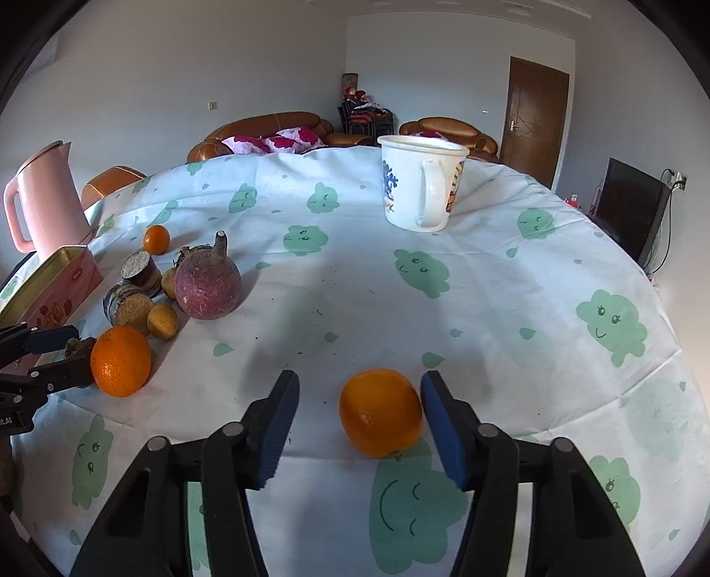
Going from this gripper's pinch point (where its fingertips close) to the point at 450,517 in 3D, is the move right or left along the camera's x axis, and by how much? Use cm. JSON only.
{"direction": "right", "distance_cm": 4.0}

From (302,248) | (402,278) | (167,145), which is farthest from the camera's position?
(167,145)

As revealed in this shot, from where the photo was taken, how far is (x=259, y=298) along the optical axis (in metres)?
0.193

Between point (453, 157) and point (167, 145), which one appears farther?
point (167, 145)

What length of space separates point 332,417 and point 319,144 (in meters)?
3.208

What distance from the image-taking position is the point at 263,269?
22.1cm

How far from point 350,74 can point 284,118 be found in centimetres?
184.5

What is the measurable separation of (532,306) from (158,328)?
0.276m

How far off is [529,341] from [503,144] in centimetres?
418.8

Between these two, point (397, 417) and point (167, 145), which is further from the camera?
point (167, 145)

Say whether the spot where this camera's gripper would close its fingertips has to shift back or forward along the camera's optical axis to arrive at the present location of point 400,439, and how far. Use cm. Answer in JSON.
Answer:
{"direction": "back", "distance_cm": 3.5}

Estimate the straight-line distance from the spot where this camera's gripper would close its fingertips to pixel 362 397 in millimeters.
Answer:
31

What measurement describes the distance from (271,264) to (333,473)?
0.579 ft

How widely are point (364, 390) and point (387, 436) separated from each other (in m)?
0.020

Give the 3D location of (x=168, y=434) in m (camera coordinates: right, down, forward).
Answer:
(-0.103, 0.070, 0.109)

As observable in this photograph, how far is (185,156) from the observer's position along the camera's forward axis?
201.4cm

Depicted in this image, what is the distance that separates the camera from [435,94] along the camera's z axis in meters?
2.980

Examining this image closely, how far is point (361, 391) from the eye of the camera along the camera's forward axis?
10.1 centimetres

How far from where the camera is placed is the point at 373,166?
1.154 ft

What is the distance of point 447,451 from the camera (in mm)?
76

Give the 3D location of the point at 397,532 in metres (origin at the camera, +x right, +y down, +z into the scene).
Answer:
(0.017, 0.096, 0.085)

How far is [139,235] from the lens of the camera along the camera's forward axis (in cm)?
30.3

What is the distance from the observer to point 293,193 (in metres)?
0.353

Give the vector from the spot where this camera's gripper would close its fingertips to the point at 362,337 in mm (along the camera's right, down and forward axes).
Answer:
(2, -17, 39)

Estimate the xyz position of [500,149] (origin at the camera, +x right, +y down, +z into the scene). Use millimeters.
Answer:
(2056, -2254, 3077)

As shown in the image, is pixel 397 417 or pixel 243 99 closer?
pixel 397 417

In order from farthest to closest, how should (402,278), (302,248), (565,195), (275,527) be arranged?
(565,195) → (302,248) → (402,278) → (275,527)
